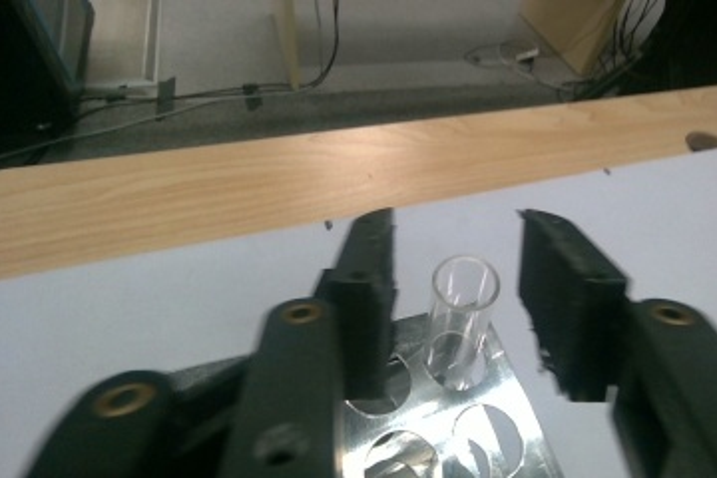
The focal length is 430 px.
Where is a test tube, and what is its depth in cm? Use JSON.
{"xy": [465, 279], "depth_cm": 10.2}
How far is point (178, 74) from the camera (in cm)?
144.3
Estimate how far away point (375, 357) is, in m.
0.082
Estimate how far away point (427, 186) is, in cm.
30.1
